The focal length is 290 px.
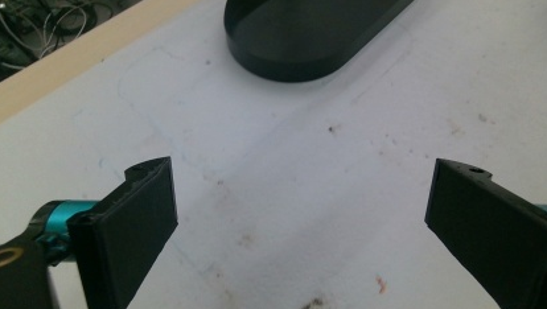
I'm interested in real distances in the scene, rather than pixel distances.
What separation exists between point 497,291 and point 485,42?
346mm

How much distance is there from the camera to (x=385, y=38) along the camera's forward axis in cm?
32.5

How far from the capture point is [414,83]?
0.966 ft

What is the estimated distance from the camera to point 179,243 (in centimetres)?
22.4

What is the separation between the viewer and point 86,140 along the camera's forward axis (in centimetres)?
27.0

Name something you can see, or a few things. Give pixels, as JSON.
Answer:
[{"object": "tray", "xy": [309, 57]}]

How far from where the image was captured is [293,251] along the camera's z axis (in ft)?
0.72

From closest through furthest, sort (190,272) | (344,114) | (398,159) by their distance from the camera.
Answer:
(190,272), (398,159), (344,114)

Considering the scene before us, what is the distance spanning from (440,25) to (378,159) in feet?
0.66

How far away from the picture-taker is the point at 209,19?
346mm

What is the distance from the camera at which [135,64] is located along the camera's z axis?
0.31 m

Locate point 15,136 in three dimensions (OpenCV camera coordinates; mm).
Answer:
(-251, -17, 274)

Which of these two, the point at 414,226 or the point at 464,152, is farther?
the point at 464,152

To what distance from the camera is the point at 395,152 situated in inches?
10.19

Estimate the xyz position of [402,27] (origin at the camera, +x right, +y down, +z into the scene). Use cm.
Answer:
(15.0, -14.9, 33.4)

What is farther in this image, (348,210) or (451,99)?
(451,99)

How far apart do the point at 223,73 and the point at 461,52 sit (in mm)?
261

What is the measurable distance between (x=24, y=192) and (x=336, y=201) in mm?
271
